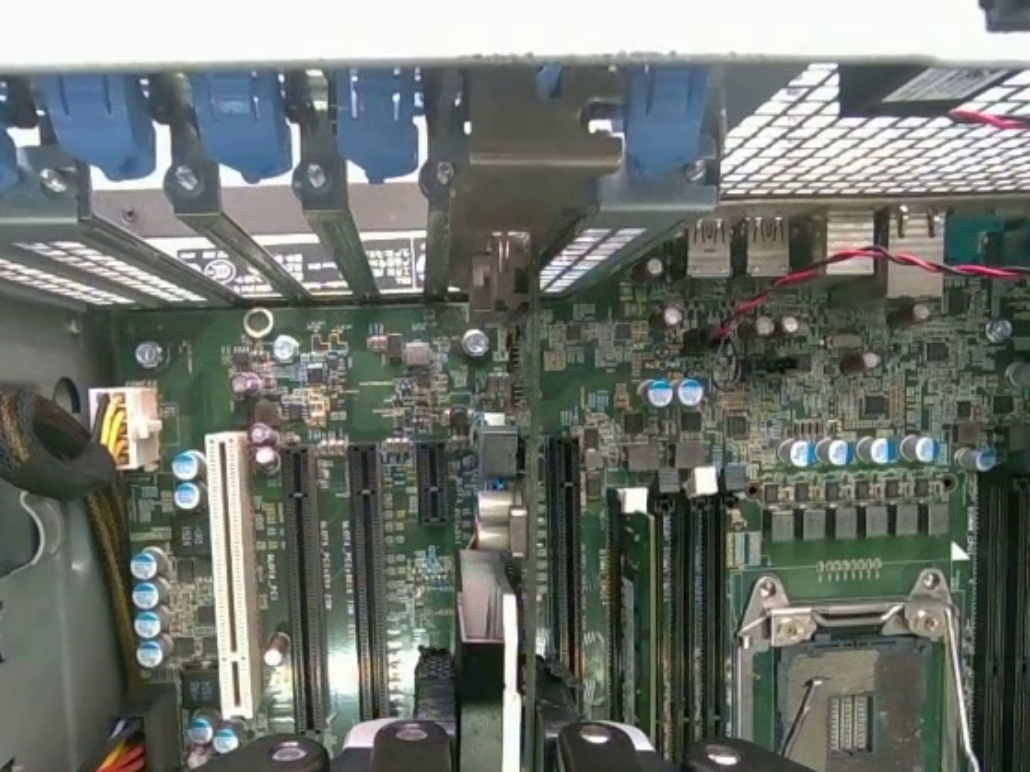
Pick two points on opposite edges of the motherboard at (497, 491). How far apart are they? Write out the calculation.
Physical span ≈ 26.8 cm
Edge pixels: (159, 462), (983, 534)
Span in the image = √((983 - 159)² + (534 - 462)²) = 827 px
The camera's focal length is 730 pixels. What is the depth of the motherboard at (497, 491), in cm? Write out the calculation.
Depth = focal length × physical span / span in the image = 730 × 26.8 / 827 = 23.7 cm
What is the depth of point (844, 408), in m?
0.232
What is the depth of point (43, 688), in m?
0.187
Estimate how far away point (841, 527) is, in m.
0.233
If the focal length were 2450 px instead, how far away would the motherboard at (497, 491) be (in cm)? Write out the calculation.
Depth = focal length × physical span / span in the image = 2450 × 26.8 / 827 = 79.4 cm
